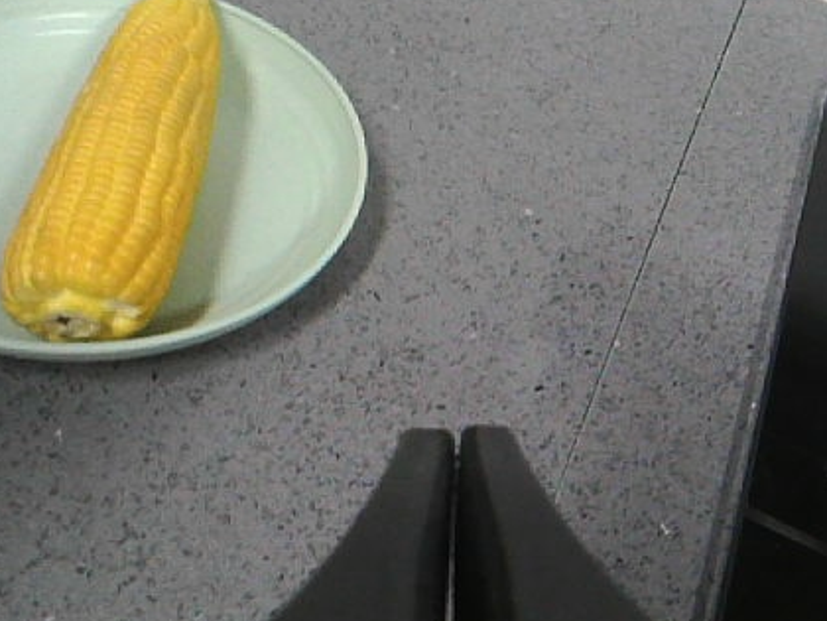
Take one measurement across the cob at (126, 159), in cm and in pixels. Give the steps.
True span ≈ 4.8 cm
Edges: (61, 130), (195, 191)
Span in pixels = √((195 − 61)² + (191 − 130)²) = 147 px
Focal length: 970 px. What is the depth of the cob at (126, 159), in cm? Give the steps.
Depth = focal length × true span ÷ span in pixels = 970 × 4.8 ÷ 147 = 31.7 cm
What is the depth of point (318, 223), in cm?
37.2
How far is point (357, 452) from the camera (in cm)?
32.7
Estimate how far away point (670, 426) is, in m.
0.366
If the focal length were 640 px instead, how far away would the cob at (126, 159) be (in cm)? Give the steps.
Depth = focal length × true span ÷ span in pixels = 640 × 4.8 ÷ 147 = 20.9 cm
